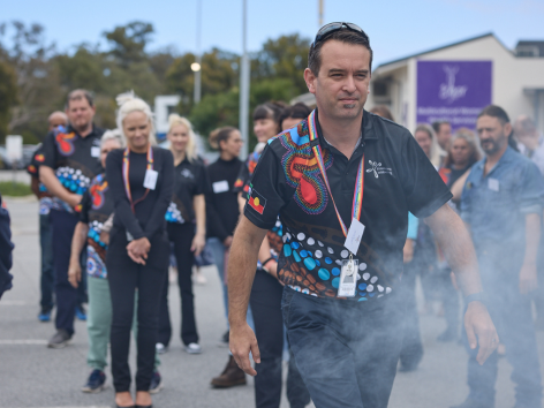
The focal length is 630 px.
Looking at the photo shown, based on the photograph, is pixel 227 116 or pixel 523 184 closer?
pixel 523 184

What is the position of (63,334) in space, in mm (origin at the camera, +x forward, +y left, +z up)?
(5987, 1984, -1248)

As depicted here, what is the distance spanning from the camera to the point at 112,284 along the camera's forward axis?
14.0 ft

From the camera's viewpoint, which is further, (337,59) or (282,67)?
(282,67)

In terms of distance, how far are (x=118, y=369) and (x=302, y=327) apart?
86.9 inches

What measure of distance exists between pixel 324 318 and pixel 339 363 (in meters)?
0.18

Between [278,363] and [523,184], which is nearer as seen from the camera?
[278,363]

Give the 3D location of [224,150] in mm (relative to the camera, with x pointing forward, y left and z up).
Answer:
(6579, 498, 558)

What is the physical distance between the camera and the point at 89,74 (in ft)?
213

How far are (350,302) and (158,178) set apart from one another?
2367mm

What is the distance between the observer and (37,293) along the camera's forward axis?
8.52m

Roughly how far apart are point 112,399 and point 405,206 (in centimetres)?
303

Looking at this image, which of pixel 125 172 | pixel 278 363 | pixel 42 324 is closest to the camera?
pixel 278 363

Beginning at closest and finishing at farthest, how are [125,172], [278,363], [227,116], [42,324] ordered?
1. [278,363]
2. [125,172]
3. [42,324]
4. [227,116]

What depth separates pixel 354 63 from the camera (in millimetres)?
2398

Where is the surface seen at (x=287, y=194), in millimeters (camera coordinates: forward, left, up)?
(2471, -60, 38)

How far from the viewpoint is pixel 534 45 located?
1161 inches

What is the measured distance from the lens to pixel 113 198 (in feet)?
14.2

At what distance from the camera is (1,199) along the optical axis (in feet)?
5.63

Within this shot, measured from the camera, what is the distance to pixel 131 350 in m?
5.93

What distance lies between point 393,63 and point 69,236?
1944 centimetres

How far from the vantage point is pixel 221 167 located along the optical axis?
6.58 meters

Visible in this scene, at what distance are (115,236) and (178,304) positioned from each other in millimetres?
3890
